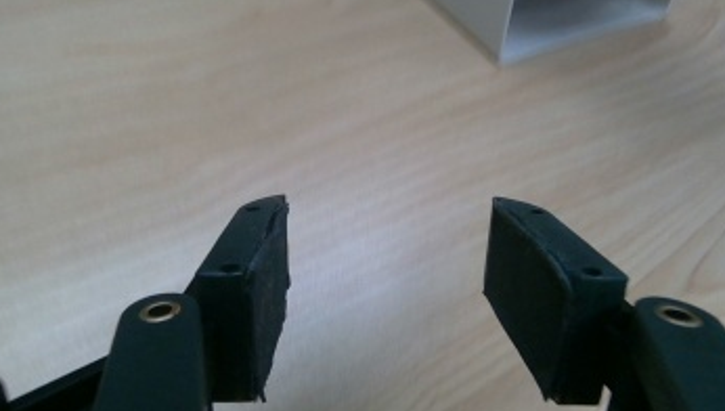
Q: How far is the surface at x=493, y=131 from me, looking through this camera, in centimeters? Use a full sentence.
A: The distance between the lens and the surface at x=493, y=131 is 21.0 centimeters.
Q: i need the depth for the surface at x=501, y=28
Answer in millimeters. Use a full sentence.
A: The distance between the lens and the surface at x=501, y=28 is 232 millimeters.
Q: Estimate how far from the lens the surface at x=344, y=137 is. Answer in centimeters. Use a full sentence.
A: Measured from the camera, the surface at x=344, y=137 is 19.6 centimeters away.
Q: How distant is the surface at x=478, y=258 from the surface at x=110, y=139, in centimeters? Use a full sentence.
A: The real-world distance between the surface at x=110, y=139 and the surface at x=478, y=258 is approximately 15.3 centimeters.
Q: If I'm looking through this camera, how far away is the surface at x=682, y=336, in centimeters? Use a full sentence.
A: The distance between the lens and the surface at x=682, y=336 is 6.2 centimeters.
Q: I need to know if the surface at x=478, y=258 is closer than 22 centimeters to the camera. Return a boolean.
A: True
